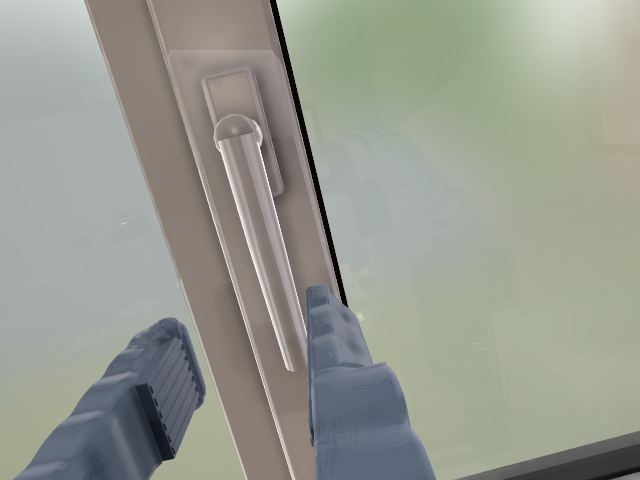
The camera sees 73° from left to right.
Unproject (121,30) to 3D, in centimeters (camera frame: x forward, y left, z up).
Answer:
(24.3, 11.2, 11.8)

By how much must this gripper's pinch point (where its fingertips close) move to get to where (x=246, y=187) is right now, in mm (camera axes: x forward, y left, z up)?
(5, 30, 61)

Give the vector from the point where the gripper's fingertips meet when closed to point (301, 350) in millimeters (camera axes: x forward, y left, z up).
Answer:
(30, 6, -19)

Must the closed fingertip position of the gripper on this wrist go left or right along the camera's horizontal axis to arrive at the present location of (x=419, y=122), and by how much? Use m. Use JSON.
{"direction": "right", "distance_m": 0.081}

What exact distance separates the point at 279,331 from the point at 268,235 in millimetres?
51

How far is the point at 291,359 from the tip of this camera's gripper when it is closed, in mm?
41

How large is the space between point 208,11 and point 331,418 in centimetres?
21.1

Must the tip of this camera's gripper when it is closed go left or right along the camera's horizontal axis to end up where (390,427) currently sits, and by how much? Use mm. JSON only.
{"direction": "right", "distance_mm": 18}

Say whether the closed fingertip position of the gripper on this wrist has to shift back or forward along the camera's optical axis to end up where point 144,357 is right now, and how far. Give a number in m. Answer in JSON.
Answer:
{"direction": "back", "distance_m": 0.035}

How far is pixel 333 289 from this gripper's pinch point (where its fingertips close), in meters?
0.076

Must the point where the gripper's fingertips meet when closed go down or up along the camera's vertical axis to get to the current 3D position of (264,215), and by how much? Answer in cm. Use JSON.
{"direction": "up", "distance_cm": 4.8}

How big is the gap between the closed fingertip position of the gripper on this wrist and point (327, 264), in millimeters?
74

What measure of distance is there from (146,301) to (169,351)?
0.211m

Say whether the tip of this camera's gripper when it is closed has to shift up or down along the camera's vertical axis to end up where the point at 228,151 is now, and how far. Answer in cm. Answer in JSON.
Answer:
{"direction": "up", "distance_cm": 7.6}

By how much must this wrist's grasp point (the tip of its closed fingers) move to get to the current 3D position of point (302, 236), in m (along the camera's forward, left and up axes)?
(0.065, 0.007, 0.039)

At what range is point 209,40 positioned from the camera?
0.226m

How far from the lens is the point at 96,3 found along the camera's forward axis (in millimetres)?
239

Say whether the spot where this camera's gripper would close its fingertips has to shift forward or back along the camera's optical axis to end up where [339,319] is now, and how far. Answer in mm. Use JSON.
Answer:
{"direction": "back", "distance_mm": 32}

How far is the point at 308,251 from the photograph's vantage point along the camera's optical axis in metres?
0.257

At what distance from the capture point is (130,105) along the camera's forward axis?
9.94 inches
